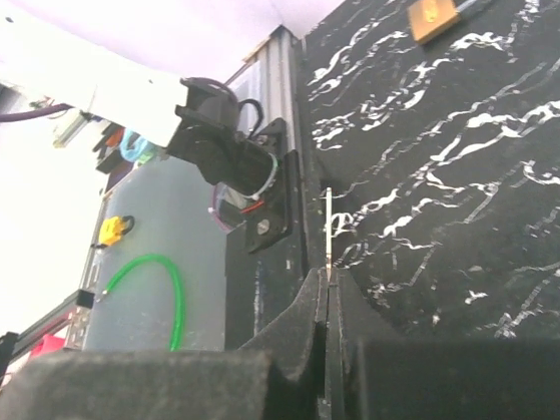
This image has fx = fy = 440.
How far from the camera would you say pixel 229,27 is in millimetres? 745 millimeters
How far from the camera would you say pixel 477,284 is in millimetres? 305 millimeters
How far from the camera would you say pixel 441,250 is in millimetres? 340 millimeters
